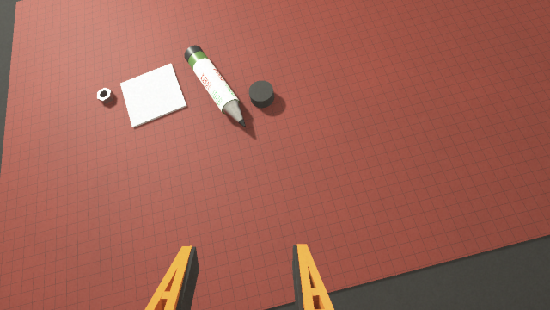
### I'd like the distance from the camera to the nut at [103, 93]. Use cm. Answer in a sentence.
That's 34.6 centimeters.

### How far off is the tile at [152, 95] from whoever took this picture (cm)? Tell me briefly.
About 34.0 centimeters.

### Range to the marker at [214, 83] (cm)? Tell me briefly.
Looks like 31.8 centimeters.

